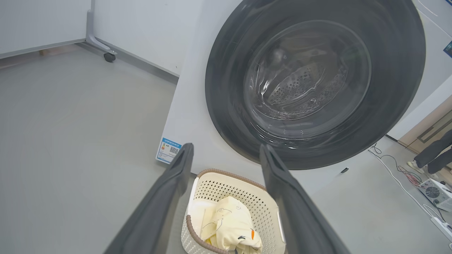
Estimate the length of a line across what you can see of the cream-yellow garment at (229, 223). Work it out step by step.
True size ≈ 15.1 cm
Endpoints: (203, 218), (254, 229)
Size in the image = √((254 − 203)² + (229 − 218)²) = 52 px
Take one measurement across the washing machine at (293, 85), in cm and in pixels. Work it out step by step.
True size ≈ 51.5 cm
Endpoints: (183, 66), (408, 105)
Size in the image = √((408 − 183)² + (105 − 66)²) = 228 px
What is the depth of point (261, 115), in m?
0.492
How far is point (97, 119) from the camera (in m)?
0.658
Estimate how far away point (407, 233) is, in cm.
93.5
